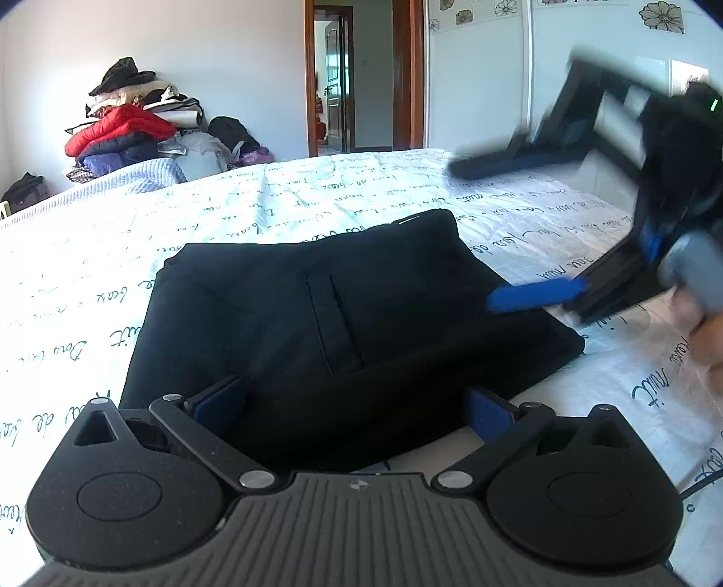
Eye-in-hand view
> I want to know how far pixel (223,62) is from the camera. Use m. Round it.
approximately 1.76 meters
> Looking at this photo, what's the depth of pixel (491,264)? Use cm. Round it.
approximately 26 centimeters
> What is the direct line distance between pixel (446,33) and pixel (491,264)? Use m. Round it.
approximately 1.40 meters
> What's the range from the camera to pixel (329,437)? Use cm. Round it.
approximately 12 centimeters
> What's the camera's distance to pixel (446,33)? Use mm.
approximately 1059 millimeters
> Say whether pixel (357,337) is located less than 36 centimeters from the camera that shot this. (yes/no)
yes
